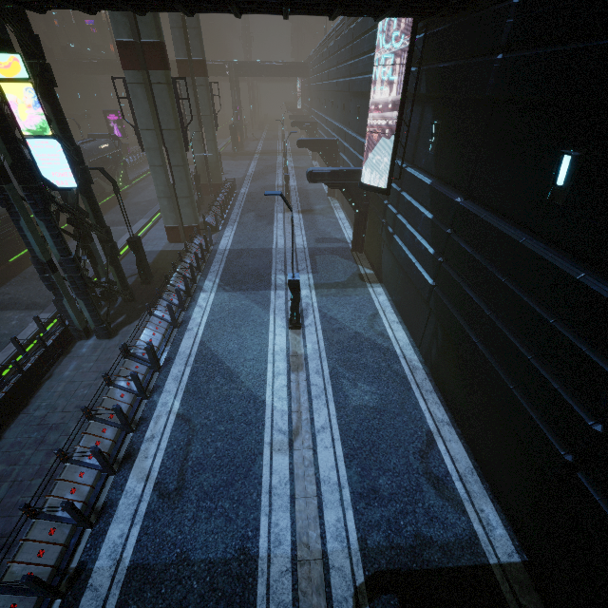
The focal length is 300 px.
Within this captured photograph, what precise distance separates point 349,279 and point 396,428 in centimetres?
888

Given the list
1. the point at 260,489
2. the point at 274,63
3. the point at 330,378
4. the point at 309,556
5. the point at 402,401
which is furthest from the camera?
the point at 274,63

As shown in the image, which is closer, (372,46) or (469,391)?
(469,391)

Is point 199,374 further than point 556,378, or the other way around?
point 199,374

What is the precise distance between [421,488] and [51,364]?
1298cm

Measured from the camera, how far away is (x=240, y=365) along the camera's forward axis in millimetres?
11336

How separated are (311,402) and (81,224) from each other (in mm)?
10322

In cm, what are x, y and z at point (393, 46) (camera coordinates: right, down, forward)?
(369, -1061, 1251)

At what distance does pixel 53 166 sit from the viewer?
8.77 metres

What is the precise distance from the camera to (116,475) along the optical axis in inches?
318

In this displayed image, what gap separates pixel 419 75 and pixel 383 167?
4.38m

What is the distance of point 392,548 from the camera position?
6840 mm

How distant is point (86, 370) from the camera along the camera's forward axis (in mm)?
11039

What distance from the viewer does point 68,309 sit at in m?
11.5

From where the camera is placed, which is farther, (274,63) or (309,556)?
(274,63)

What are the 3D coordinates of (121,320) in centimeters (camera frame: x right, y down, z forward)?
(-809, 74, 1345)

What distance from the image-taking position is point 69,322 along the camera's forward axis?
11.8 meters

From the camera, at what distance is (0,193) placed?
8.98m

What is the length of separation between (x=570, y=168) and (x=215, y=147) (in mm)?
27155

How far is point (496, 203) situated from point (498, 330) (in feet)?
10.00

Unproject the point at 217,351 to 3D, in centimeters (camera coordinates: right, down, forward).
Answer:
(-340, 188, 1189)

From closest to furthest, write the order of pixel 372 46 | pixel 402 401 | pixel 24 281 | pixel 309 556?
pixel 309 556, pixel 402 401, pixel 372 46, pixel 24 281

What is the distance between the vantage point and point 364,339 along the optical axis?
12.6m
